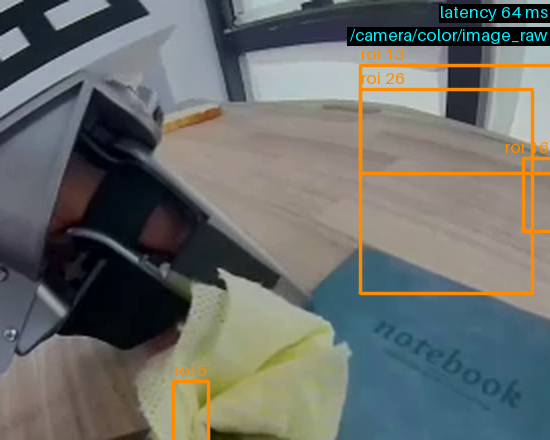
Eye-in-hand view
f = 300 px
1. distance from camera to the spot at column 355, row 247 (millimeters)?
212 millimetres.
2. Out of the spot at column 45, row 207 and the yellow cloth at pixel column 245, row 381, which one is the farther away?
The yellow cloth at pixel column 245, row 381.
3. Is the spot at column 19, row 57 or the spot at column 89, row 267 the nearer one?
The spot at column 19, row 57.
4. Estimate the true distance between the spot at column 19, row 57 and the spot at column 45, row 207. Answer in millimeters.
43 millimetres.
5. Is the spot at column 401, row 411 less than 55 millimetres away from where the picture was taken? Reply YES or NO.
NO.
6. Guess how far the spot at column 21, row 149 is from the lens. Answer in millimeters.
59 millimetres.
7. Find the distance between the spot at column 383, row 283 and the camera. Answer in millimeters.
165 millimetres.
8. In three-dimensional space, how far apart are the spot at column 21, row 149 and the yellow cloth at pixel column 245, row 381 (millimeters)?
100 millimetres.
